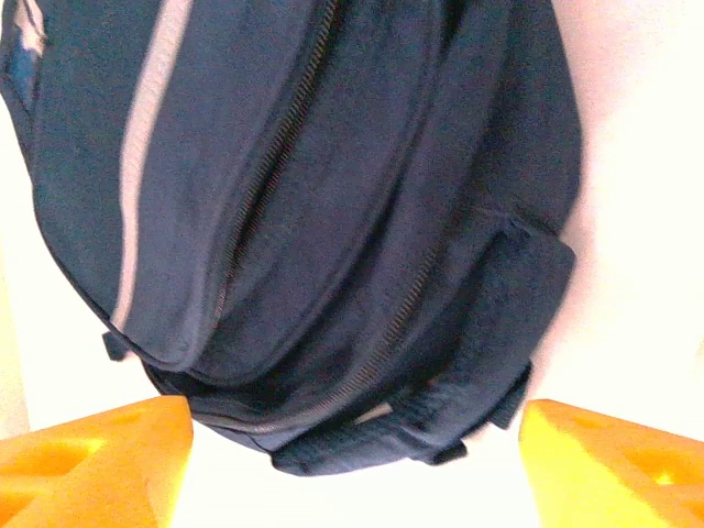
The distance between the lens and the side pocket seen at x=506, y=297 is 13.1 cm.
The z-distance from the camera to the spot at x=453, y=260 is 12.9 cm.
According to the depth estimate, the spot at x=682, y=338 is 14.2 cm from the camera.
